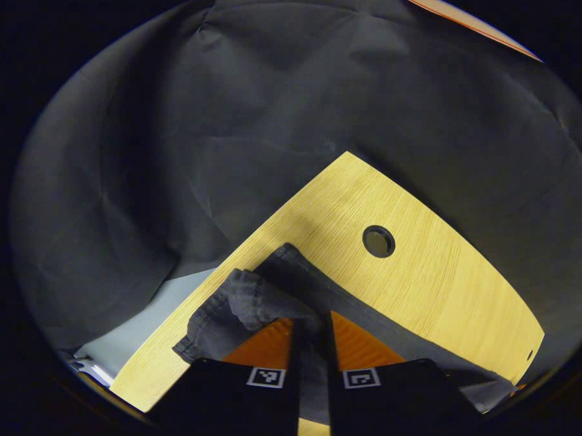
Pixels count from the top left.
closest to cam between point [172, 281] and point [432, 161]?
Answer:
Point [432, 161]
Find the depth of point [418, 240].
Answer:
Roughly 27.9 cm
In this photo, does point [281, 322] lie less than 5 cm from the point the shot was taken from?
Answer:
Nope
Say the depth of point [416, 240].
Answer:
Roughly 27.9 cm
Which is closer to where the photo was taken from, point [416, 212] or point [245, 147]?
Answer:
Point [416, 212]
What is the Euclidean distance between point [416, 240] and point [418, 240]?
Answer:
Roughly 0.6 cm
